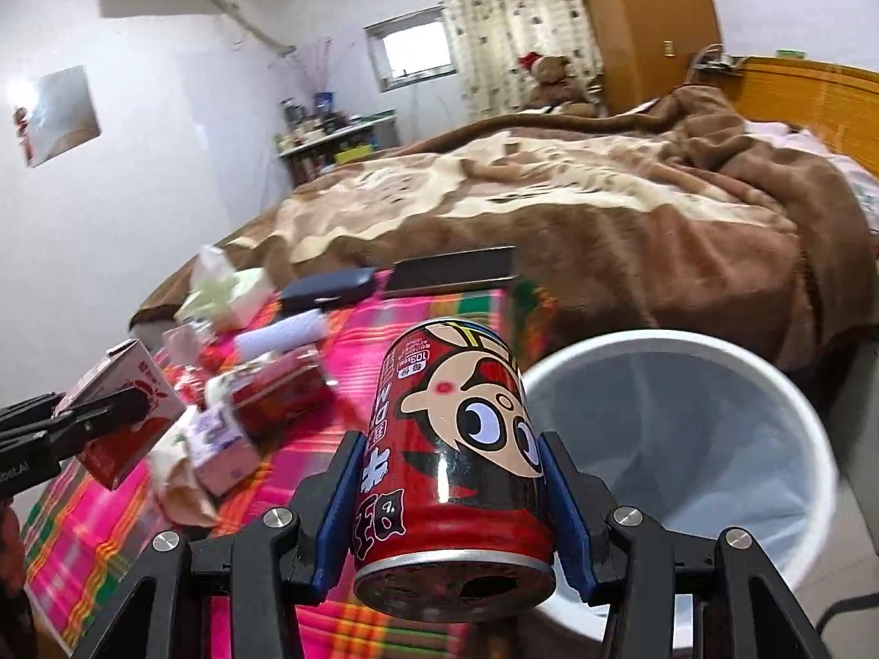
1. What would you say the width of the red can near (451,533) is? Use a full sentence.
The real width of the red can near (451,533) is roughly 4.6 centimetres.
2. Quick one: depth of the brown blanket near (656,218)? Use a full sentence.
In camera coordinates, the brown blanket near (656,218) has a depth of 55.9 centimetres.
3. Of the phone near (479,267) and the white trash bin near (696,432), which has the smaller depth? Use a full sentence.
Comparing the phone near (479,267) with the white trash bin near (696,432), the nearer to the camera is the white trash bin.
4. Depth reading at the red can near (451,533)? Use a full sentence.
In this image, the depth of the red can near (451,533) is roughly 7.6 centimetres.
